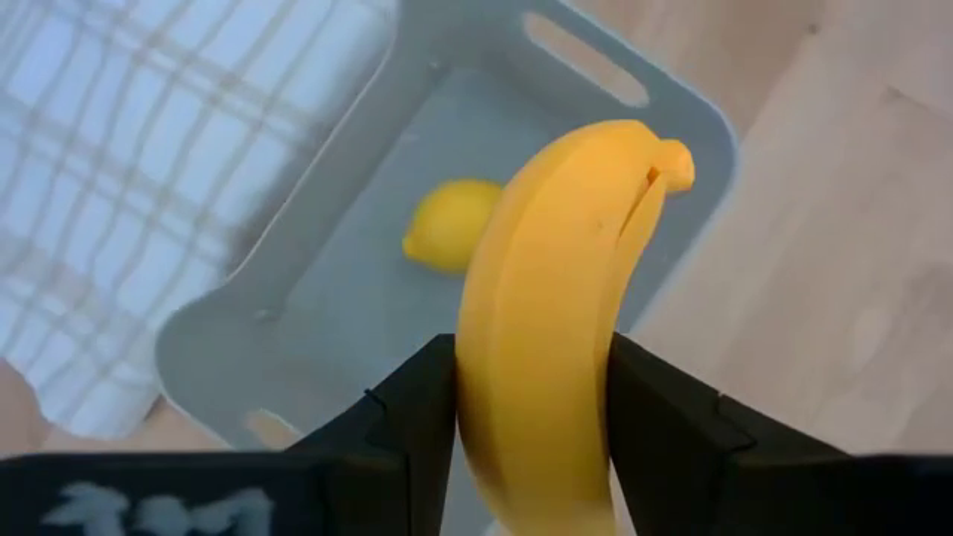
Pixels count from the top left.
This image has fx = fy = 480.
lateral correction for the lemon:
left
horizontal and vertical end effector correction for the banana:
right: 0.5 centimetres / up: 3.3 centimetres
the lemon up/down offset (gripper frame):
up: 0.9 centimetres
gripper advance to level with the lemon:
9.9 centimetres
